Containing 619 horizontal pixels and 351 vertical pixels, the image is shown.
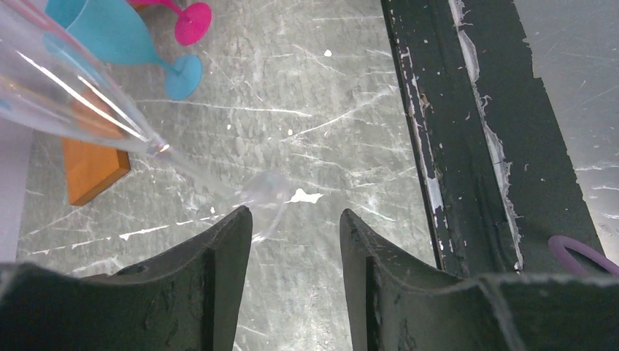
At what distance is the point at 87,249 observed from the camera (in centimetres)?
48.9

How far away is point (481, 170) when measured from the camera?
11.33 inches

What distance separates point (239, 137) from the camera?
41.2 cm

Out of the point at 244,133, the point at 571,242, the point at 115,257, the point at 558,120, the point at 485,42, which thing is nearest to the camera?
the point at 571,242

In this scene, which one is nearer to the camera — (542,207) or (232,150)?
(542,207)

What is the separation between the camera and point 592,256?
22.6 centimetres

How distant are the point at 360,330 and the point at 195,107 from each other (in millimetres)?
430

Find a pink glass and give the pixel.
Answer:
[193,22]

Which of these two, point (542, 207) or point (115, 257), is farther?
point (115, 257)

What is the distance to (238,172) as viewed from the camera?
0.401m

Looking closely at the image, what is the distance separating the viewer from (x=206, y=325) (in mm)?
84

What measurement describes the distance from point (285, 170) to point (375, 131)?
11.3 centimetres

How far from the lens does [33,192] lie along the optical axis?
0.584 meters

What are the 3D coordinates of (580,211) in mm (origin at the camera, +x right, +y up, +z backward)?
(219, -27, -251)

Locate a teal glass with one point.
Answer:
(109, 36)

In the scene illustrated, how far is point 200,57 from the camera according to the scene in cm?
47.4

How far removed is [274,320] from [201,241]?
275mm

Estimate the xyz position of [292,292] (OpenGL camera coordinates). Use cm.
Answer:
(-1.8, -12.4, -34.0)

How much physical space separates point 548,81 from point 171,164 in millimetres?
450
